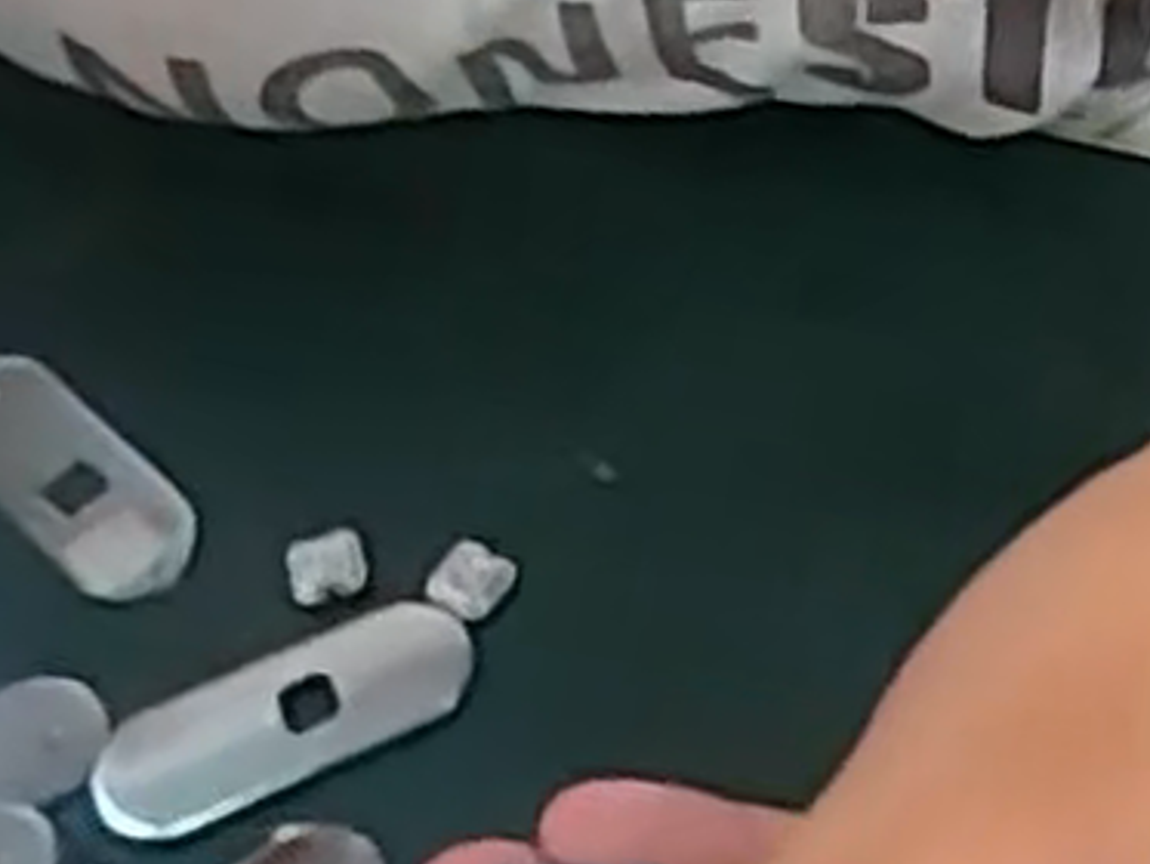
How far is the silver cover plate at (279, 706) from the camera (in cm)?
30.8
